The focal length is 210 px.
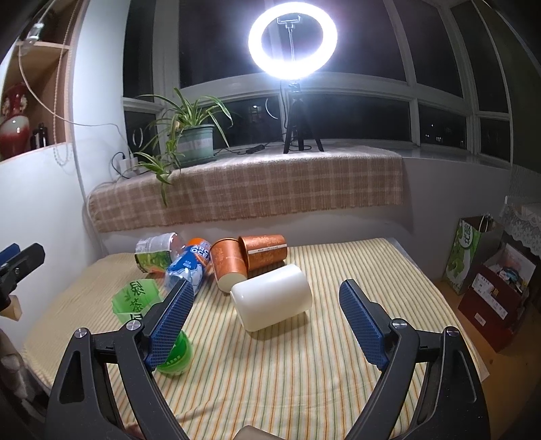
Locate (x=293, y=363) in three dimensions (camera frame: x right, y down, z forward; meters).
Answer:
(0.033, 0.165, 0.208)

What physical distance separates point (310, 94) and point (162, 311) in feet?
4.147

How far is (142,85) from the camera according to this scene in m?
0.814

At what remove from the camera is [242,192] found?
1.519 feet

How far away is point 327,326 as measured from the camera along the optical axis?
0.830 ft

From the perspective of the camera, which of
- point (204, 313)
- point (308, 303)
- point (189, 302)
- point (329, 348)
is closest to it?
point (189, 302)

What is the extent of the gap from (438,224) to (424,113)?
1042mm

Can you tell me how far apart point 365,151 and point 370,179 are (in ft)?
0.289

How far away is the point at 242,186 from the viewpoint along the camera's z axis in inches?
18.03

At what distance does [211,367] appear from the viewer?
0.207 m

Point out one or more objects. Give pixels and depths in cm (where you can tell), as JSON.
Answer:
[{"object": "white cup", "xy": [272, 302], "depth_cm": 24.0}, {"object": "green bag", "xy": [469, 257]}, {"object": "striped table", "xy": [304, 372], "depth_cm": 19.3}]

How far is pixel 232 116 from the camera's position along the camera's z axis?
1087mm

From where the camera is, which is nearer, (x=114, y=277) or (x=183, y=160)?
(x=114, y=277)

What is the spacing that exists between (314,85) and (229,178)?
0.950 metres

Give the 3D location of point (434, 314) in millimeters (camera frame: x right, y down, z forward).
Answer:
(254, 134, 213)

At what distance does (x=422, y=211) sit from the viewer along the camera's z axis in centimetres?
46.8

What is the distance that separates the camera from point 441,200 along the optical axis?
0.449 meters

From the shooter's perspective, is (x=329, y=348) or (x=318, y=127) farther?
(x=318, y=127)
